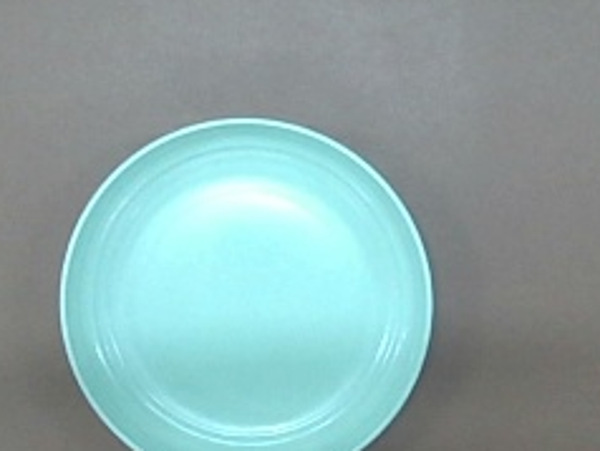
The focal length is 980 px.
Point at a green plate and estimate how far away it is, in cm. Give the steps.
Position in the image: (245, 270)
Edges: (61, 303), (432, 303)
Size in pixels = 432 - 61 = 371 px
Real size ≈ 19.6 cm
Depth = focal length × real size / size in pixels = 980 × 19.6 / 371 = 51.8 cm
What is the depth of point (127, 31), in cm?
52.6
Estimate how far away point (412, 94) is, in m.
0.526
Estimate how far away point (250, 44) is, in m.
0.525
